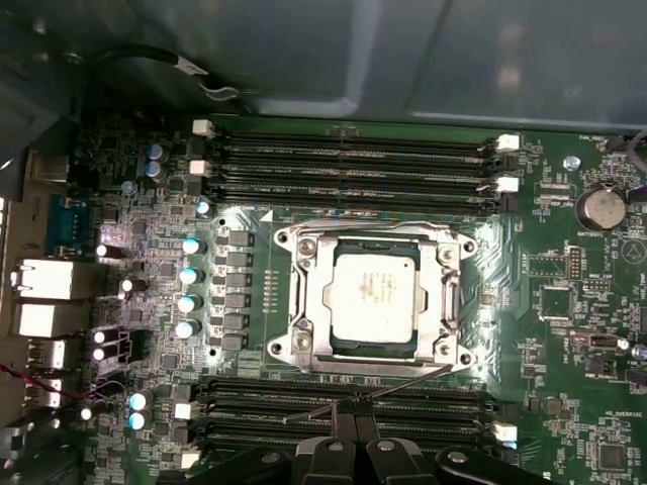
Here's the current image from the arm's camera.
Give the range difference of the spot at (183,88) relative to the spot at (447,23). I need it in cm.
From the viewpoint, the spot at (183,88) is farther than the spot at (447,23) by approximately 5.7 cm.
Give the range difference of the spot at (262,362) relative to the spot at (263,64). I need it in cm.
From the viewpoint, the spot at (262,362) is farther than the spot at (263,64) by approximately 3.3 cm.
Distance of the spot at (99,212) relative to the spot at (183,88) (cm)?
Measured point to point, the spot at (183,88) and the spot at (99,212) are 7.8 cm apart.
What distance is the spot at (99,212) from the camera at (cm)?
From the viewpoint of this photo, the spot at (99,212) is 20.7 cm away.
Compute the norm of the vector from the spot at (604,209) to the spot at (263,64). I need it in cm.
The real-world distance between the spot at (604,209) and the spot at (263,64) is approximately 17.8 cm.
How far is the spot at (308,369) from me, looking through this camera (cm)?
The spot at (308,369) appears at a camera distance of 19.7 cm.
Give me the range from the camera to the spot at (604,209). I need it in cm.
From the viewpoint of this photo, the spot at (604,209) is 19.7 cm away.
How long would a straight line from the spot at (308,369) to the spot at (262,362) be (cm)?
The actual distance between the spot at (308,369) and the spot at (262,362) is close to 2.4 cm.
